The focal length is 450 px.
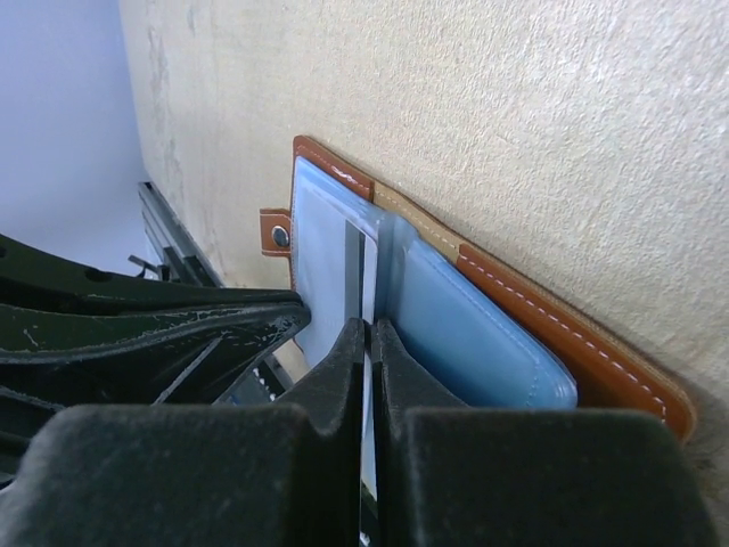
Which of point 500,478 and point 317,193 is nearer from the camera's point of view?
point 500,478

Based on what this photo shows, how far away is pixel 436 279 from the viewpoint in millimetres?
118

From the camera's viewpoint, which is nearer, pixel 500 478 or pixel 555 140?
pixel 500 478

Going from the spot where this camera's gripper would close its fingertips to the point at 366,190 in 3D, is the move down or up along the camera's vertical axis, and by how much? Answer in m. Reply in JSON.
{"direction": "up", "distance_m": 0.044}

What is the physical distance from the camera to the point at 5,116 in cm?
53.3

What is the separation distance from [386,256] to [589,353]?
6.4 centimetres

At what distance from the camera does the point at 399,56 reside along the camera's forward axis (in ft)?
0.400

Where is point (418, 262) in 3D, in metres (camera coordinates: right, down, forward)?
(0.013, -0.005, 0.124)

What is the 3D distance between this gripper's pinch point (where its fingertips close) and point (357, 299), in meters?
0.010

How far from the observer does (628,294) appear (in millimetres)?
82

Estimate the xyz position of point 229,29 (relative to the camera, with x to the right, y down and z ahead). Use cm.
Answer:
(-7.4, -12.9, 22.8)

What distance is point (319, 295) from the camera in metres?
0.176

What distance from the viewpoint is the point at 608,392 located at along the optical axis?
8.4 centimetres

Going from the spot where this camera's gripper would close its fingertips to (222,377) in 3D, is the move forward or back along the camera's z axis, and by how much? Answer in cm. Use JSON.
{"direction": "forward", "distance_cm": 4.0}

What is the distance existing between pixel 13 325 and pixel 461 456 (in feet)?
0.524

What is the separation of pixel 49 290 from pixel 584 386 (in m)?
0.169

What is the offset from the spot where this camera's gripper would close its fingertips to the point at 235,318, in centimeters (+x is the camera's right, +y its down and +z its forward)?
(-5.3, 0.0, 2.7)

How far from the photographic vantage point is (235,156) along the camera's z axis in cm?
26.2

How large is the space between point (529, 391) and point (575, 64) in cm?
6.5

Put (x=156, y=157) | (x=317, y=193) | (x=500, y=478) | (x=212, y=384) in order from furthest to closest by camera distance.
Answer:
(x=156, y=157) → (x=212, y=384) → (x=317, y=193) → (x=500, y=478)

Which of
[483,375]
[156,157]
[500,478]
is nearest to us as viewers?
[500,478]

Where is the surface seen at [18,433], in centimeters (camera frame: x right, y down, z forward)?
(-11.3, 4.9, 14.1)

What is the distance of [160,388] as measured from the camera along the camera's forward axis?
17.9 centimetres

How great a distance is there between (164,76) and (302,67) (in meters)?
0.281

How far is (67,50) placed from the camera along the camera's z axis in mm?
538

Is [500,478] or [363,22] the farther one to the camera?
[363,22]

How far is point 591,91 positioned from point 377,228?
0.066 meters
